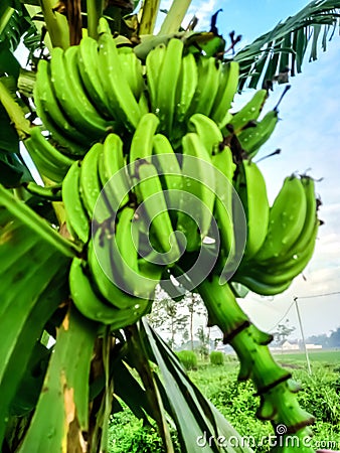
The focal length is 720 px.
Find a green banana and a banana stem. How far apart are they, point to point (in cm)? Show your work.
Green banana: at (224, 200), depth ≈ 94.9 cm
Banana stem: at (255, 360), depth ≈ 87.1 cm
Gap across the image ≈ 19.7 cm
Depth gap = 94.9 − 87.1 = 7.8 cm
Straight-line distance = √(gap across the image² + depth gap²) = √(19.7² + 7.8²) = 21.2 cm
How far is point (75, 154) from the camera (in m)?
1.133
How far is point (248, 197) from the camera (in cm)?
95.6
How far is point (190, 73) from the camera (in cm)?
107.3
